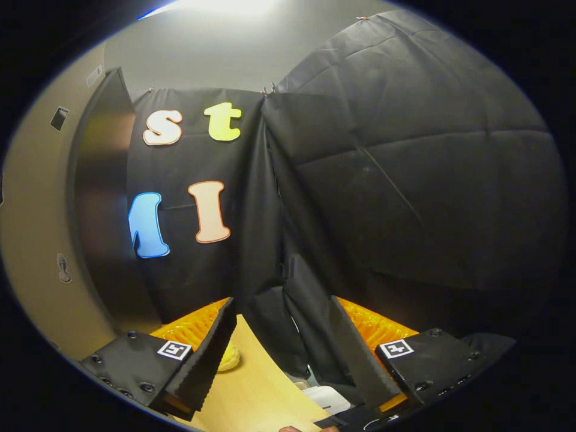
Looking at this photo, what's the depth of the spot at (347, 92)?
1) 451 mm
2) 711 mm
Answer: 1
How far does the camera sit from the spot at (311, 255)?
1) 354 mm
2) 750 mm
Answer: 2
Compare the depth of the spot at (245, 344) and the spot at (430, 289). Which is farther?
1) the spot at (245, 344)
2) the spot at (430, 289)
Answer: 1
